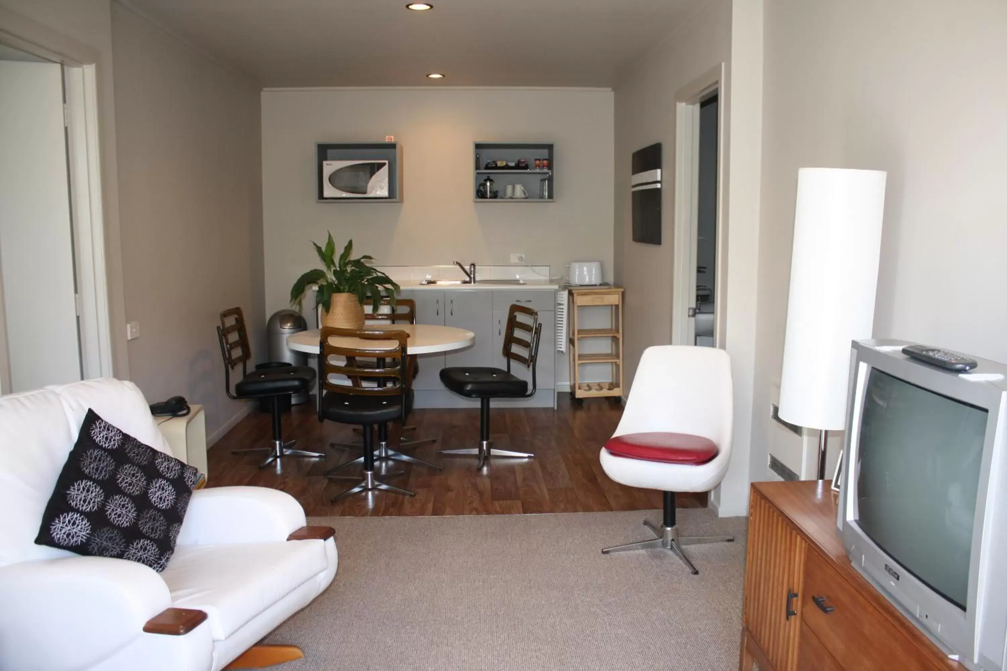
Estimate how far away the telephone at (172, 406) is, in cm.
368.9
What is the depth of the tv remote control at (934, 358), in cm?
163.7
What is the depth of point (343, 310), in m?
4.672
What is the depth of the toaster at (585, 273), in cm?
673.0
